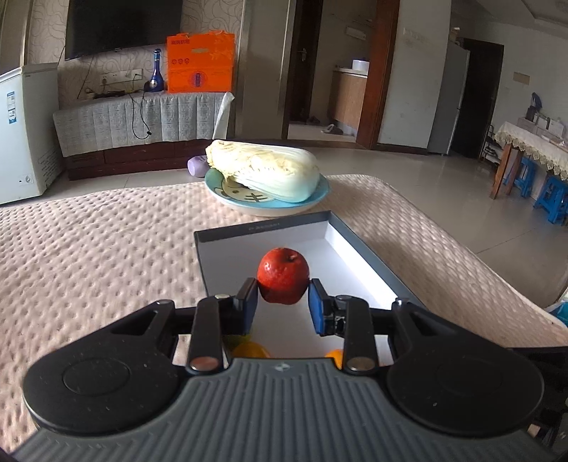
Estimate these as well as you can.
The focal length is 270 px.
(1) If you resized a life-size image of the red apple to match the actual dimensions of the box at pixel (x=202, y=60), would you be shrinking it?
(A) no
(B) yes
Solution: A
(2) Would a positive result for the width of the red apple minus the width of the box at pixel (x=202, y=60) indicate a calculation mistake?
(A) no
(B) yes
Solution: B
